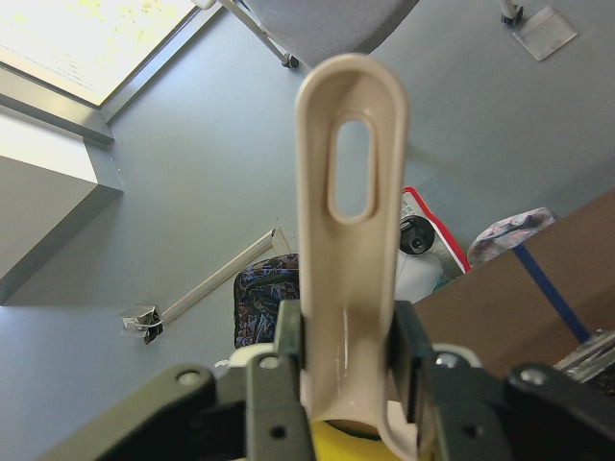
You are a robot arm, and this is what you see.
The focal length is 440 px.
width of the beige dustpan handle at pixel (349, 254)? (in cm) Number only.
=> 3
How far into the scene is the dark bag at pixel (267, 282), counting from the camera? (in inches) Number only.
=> 43
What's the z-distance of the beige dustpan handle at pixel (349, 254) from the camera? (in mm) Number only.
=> 143
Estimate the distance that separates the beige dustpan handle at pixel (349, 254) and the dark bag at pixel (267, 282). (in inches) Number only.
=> 38
